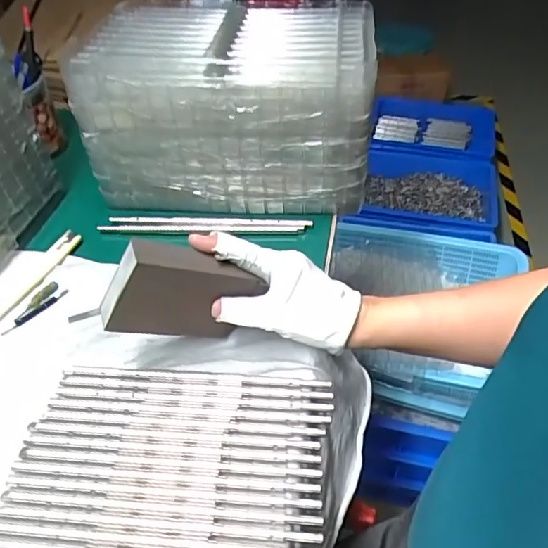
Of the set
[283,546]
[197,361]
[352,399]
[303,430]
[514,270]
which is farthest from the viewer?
[514,270]

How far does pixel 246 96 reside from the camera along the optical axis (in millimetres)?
446

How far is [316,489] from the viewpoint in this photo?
1.106ft

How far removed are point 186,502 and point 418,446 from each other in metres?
0.632

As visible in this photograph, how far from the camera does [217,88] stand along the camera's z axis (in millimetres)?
442

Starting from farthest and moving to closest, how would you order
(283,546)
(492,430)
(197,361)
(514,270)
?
(514,270) > (197,361) > (283,546) > (492,430)

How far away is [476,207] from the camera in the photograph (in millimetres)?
1447

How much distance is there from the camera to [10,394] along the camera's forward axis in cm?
39.8

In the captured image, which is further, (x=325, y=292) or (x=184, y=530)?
(x=325, y=292)

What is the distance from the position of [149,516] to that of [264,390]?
115mm

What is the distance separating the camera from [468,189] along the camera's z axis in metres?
1.476

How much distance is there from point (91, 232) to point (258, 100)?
21.6 centimetres

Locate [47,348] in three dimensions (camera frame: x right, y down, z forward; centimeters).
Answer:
(-18.7, 6.2, 43.0)

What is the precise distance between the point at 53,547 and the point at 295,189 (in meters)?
0.355

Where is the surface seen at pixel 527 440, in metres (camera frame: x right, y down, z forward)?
(0.107, 0.071, 0.215)

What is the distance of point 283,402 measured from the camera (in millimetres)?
383

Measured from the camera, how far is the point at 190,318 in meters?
0.389

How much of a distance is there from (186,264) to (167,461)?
0.137 meters

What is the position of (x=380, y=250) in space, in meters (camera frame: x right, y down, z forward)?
(0.188, -0.042, 0.901)

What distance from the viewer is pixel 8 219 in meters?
0.492

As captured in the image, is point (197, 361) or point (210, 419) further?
point (197, 361)

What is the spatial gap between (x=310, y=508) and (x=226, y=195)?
0.310m

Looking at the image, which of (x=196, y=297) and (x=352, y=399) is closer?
(x=196, y=297)
